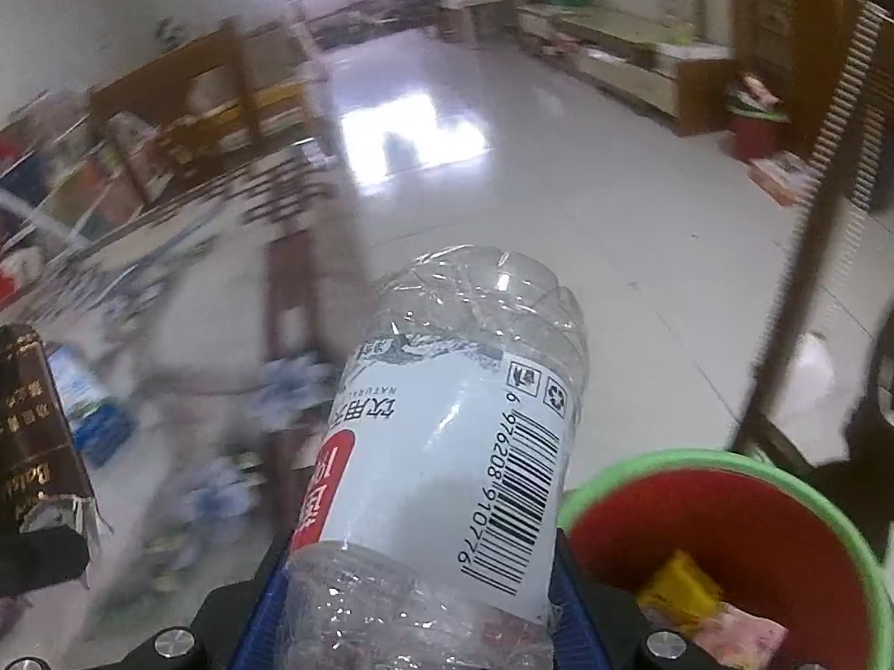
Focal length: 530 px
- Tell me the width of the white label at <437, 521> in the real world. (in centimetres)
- 4.7cm
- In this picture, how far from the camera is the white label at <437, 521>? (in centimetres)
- 8.8cm
